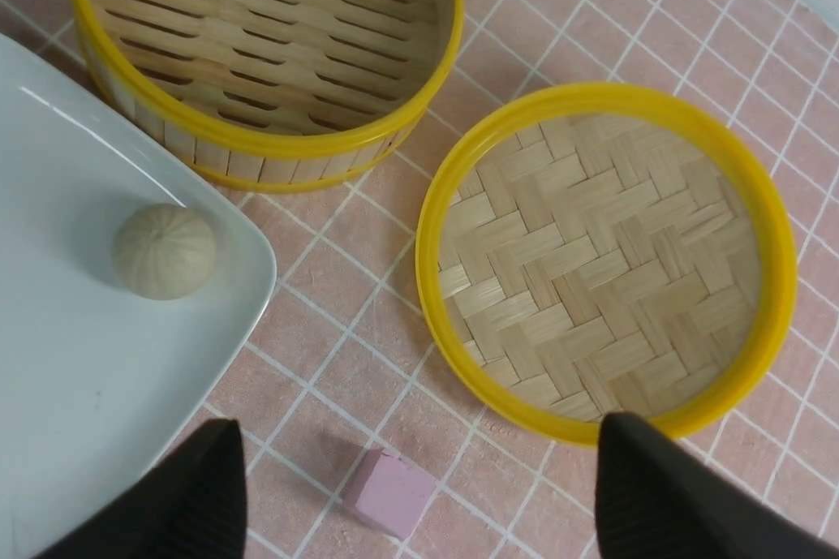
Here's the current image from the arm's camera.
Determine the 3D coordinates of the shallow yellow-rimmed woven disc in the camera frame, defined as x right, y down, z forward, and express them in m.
(0.139, -0.022, 0.472)
